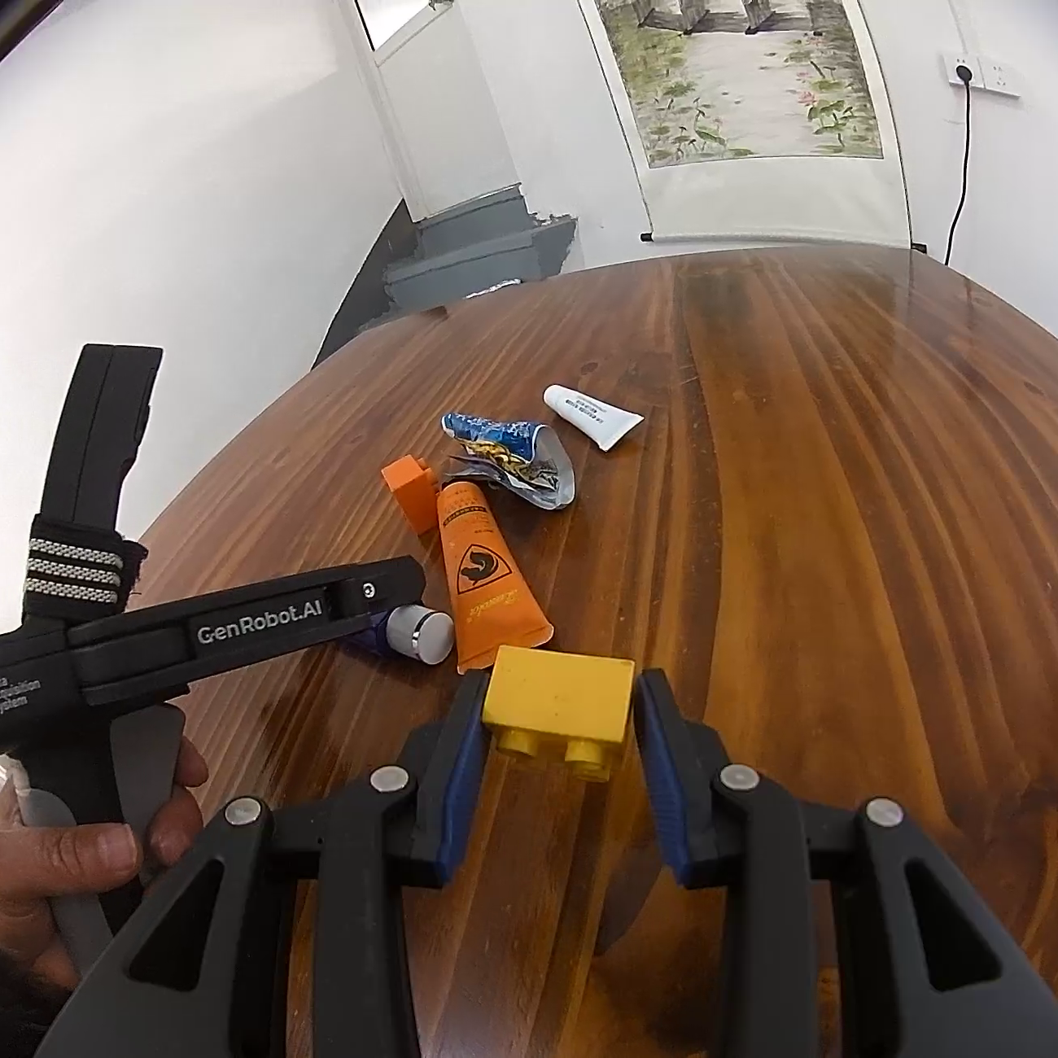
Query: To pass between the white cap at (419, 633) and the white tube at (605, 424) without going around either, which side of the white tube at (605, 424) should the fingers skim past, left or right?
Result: Left.
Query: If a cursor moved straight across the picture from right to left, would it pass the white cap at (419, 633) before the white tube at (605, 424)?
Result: No.
